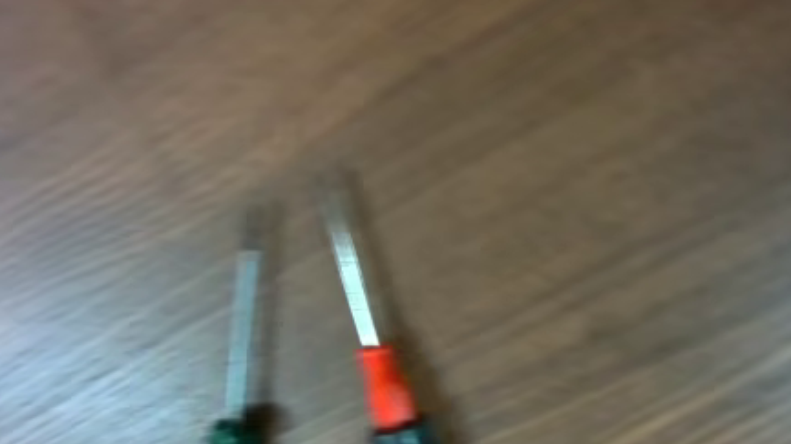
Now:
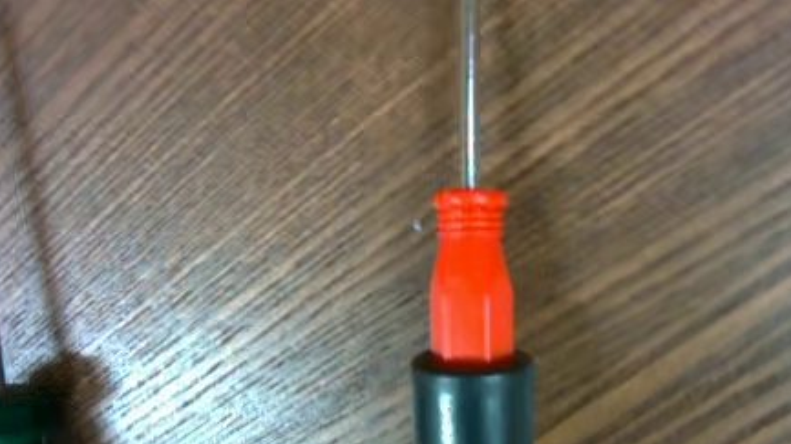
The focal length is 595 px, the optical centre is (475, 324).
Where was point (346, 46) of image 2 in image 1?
[466, 269]
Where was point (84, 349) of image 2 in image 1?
[283, 403]
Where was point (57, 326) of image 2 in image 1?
[266, 387]
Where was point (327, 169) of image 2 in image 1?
[446, 327]
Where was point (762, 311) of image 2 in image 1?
[657, 427]
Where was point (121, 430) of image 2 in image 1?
out of view
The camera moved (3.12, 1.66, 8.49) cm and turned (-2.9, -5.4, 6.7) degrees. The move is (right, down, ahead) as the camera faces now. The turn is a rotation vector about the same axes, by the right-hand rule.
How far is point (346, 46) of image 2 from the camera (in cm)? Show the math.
Match in image 1: (466, 269)
Lens distortion: small
Without the rotation = (466, 269) rotated by (2.9, 5.4, -6.7) degrees = (514, 236)
Disparity in y = 236 - 46 = 190 px
Pixels from centre = 236 - 324 = -88 px
Depth = (focal length · move down - pixels from centre · move ahead) / disparity = (595 · 1.66 - (-88) · 8.49) / 190 = (987.7 - (-747.12)) / 190 = 1734.82 / 190 = 9.1 cm
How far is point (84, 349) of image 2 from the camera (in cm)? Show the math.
Match in image 1: (283, 403)
Lens distortion: small
Without the rotation = (283, 403) rotated by (2.9, 5.4, -6.7) degrees = (352, 389)
Disparity in x = 352 - 84 = 268 px
Pixels from centre = 352 - 475 = -123 px
Depth = (focal length · move right - pixels from centre · move ahead) / disparity = (595 · 3.12 - (-123) · 8.49) / 268 = (1856.4 - (-1044.27)) / 268 = 2900.67 / 268 = 10.8 cm
